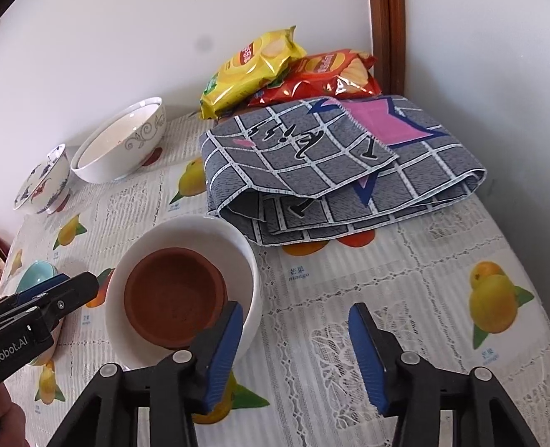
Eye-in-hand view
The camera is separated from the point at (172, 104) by 46.2 cm.
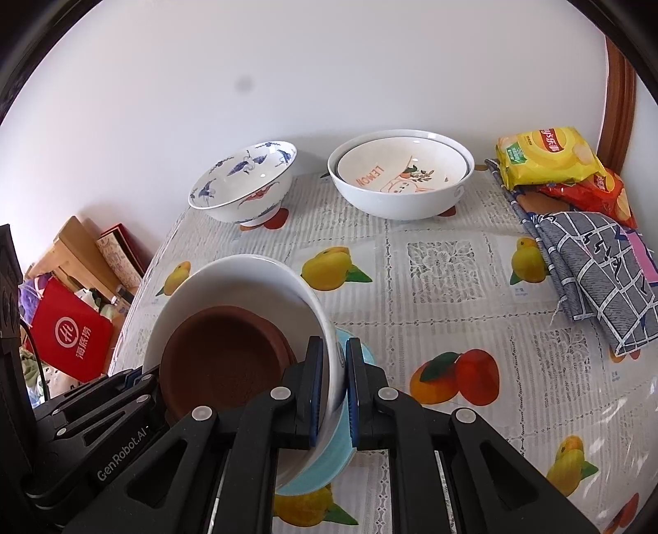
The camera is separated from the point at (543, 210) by 26.4 cm.
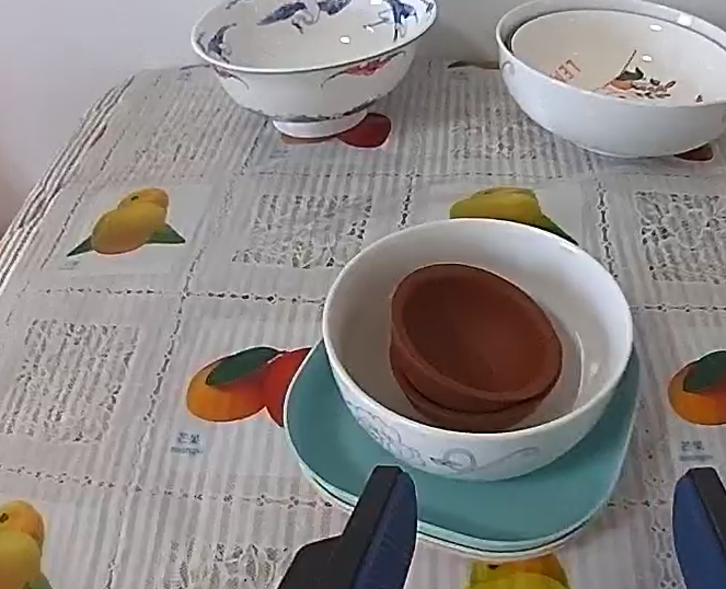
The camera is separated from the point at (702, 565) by 8.8 cm.
